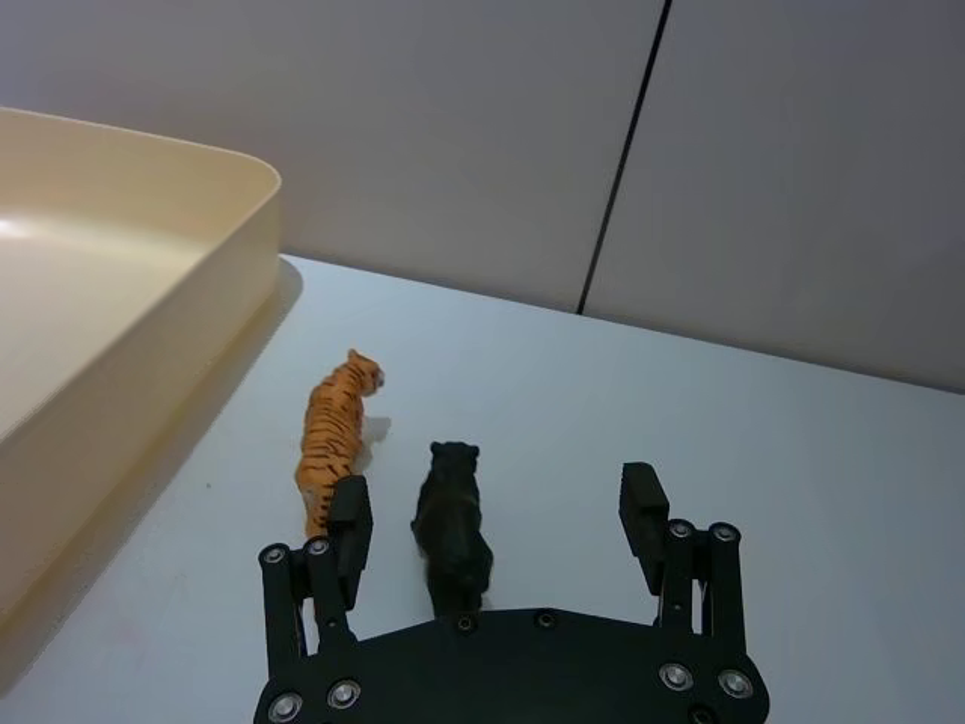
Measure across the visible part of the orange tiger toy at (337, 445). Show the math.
Physical size ~ 2.2 cm
Edge pixels: (305, 434), (357, 452)
Size in pixels = sqrt((357 - 305)**2 + (452 - 434)**2) = 55 px
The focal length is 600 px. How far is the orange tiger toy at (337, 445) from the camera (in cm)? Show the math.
Depth = focal length * physical size / size in pixels = 600 * 2.2 / 55 = 24.0 cm
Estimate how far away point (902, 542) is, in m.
0.319
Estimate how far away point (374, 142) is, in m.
0.399
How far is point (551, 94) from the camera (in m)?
0.365
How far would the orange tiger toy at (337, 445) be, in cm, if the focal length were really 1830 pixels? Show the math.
Depth = focal length * physical size / size in pixels = 1830 * 2.2 / 55 = 73.2 cm
